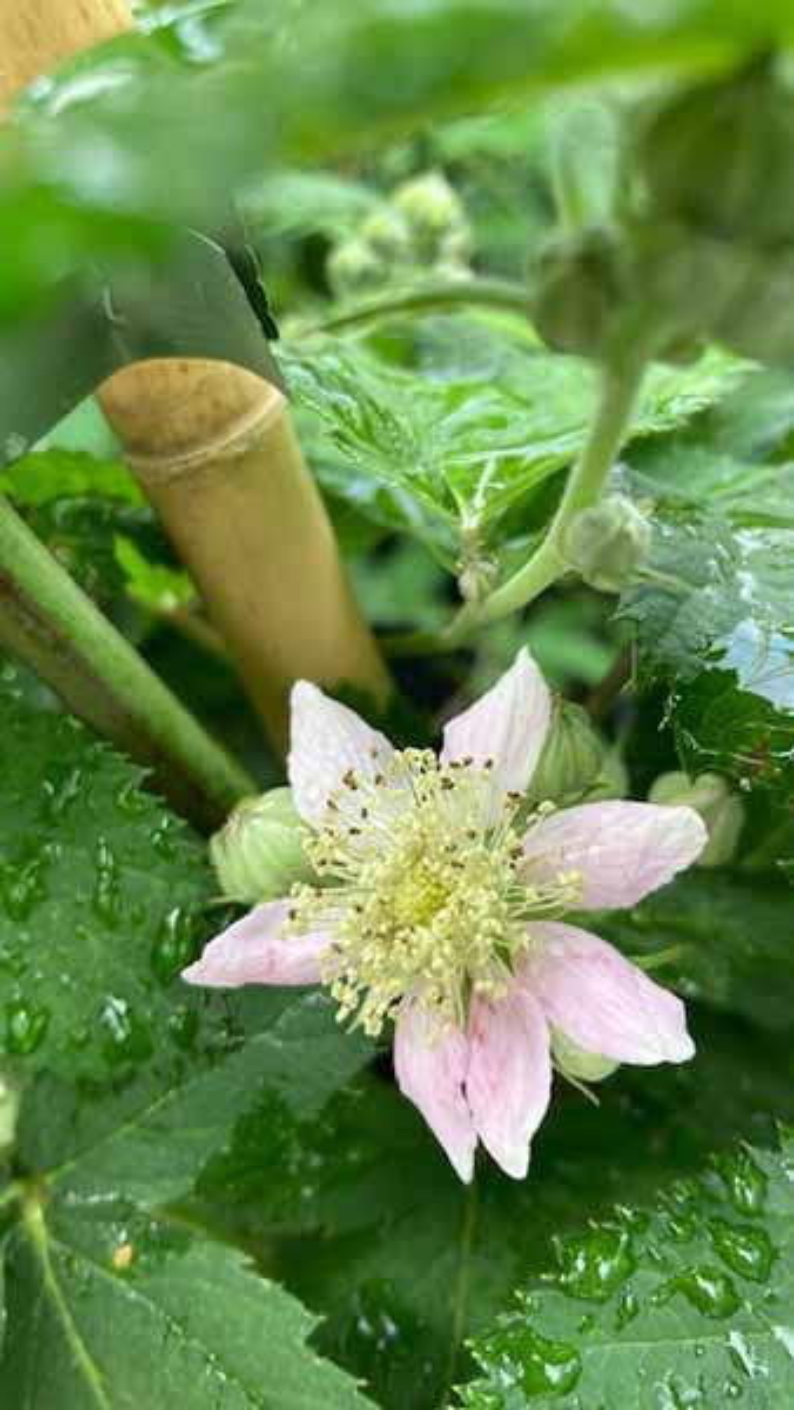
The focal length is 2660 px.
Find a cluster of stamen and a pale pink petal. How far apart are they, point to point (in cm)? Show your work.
Cluster of stamen: at (421, 889), depth ≈ 19.9 cm
Pale pink petal: at (508, 1077), depth ≈ 18.6 cm
Gap in the image plane ≈ 1.4 cm
Depth gap = 19.9 − 18.6 = 1.3 cm
Total distance = √(gap in the image plane² + depth gap²) = √(1.4² + 1.3²) = 1.9 cm
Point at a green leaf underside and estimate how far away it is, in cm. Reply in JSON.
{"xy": [468, 424], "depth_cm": 22.2}
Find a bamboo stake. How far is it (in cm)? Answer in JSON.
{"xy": [247, 525], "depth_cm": 21.2}
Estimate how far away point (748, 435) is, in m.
0.252
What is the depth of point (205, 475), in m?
0.209
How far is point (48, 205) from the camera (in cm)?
12.1
